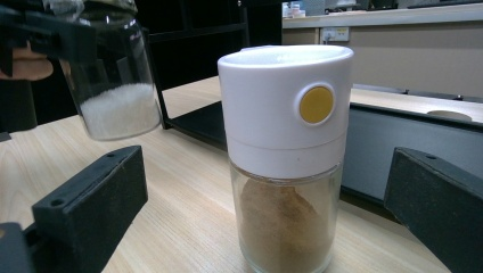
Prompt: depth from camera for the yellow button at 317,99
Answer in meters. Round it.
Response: 0.10 m

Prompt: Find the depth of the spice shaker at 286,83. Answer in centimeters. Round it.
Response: 10 cm

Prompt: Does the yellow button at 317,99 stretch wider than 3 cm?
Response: No

